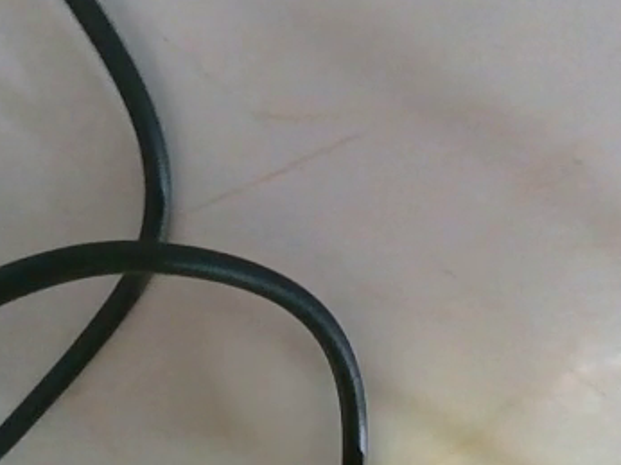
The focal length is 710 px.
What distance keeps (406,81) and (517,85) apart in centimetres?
1.3

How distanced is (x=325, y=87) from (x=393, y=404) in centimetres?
4.2

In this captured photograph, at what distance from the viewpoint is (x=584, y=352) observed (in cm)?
9.0

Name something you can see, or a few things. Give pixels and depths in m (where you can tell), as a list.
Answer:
- black cable (155, 182)
- table (577, 92): 0.081 m

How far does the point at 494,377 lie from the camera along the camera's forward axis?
3.59 inches

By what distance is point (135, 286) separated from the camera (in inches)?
3.52

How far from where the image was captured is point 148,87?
0.084m

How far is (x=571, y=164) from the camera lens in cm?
8.3

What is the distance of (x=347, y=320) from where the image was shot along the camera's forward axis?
3.56 inches

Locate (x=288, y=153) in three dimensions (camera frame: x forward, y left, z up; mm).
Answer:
(85, 3, 9)

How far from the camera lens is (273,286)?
87 mm

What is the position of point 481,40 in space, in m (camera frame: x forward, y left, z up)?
(0.080, -0.020, 0.022)

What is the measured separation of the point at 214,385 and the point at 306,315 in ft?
0.056

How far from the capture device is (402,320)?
9.0 cm
